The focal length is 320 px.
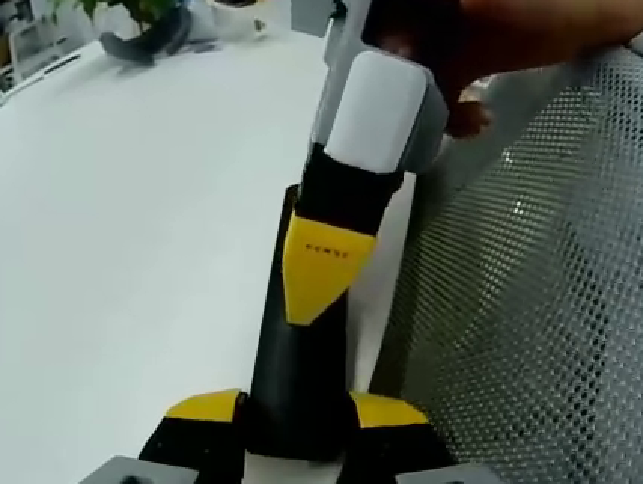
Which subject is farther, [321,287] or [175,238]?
[175,238]

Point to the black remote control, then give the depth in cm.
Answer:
[306,343], 12.4 cm

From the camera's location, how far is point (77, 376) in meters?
0.115

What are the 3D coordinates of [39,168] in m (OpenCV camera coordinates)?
(-0.296, -0.077, 0.231)

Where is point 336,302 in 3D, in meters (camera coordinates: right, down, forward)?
(0.007, 0.027, 0.141)

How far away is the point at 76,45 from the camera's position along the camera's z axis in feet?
5.622

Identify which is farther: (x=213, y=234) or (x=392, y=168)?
(x=213, y=234)

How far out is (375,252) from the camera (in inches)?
6.99

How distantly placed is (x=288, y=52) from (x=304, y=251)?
0.455m

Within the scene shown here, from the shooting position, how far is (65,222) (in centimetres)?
18.2

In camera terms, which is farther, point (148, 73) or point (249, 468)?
point (148, 73)

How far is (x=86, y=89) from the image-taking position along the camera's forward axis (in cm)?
37.6

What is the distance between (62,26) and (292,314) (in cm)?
321.0

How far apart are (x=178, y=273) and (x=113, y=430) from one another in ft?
0.301

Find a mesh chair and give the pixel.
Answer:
(585, 327)

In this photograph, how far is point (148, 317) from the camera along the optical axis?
14.3 centimetres

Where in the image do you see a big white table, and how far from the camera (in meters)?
[57,282], 0.149 meters

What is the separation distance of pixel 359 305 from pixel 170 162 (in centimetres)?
18.4

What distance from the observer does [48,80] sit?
0.477 metres

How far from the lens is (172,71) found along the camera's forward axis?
1.271 ft
